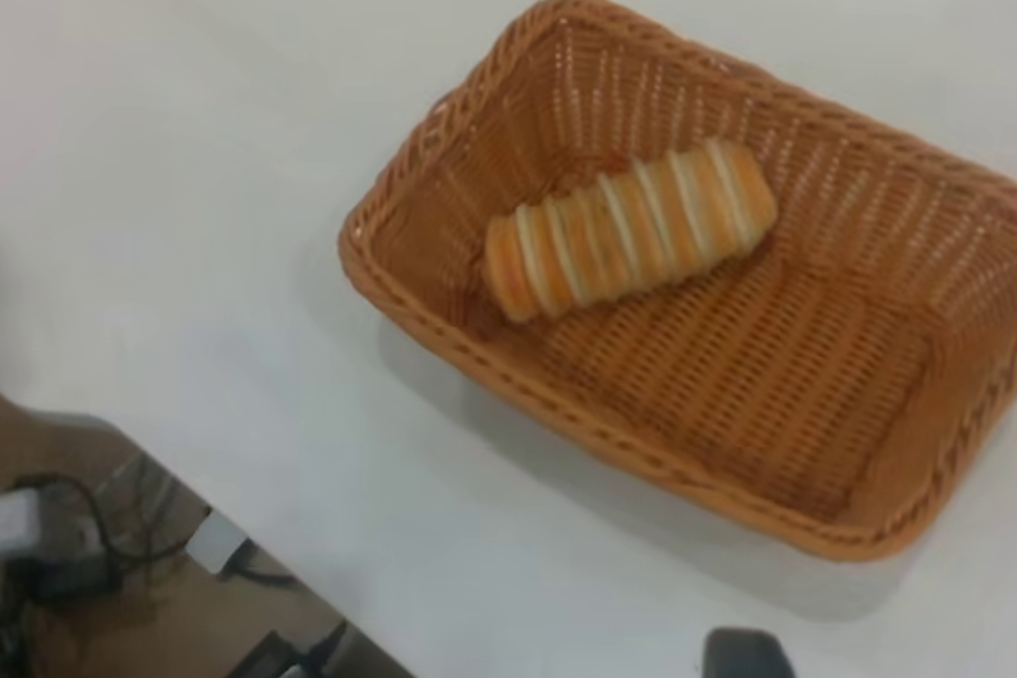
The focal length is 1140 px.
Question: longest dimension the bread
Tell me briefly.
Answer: Roughly 14.4 cm.

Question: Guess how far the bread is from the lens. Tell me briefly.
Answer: Maybe 55.2 cm.

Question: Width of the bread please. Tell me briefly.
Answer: The bread: about 5.7 cm.

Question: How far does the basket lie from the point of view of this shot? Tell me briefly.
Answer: It's roughly 55.7 cm from the lens.

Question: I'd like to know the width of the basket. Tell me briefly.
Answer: I'd estimate 28.7 cm.

